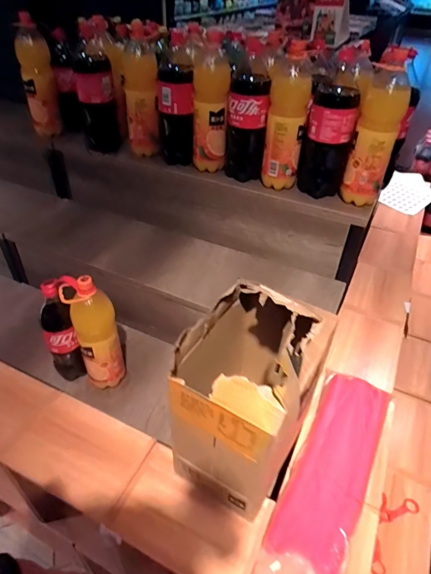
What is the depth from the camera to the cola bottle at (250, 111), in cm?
98.5
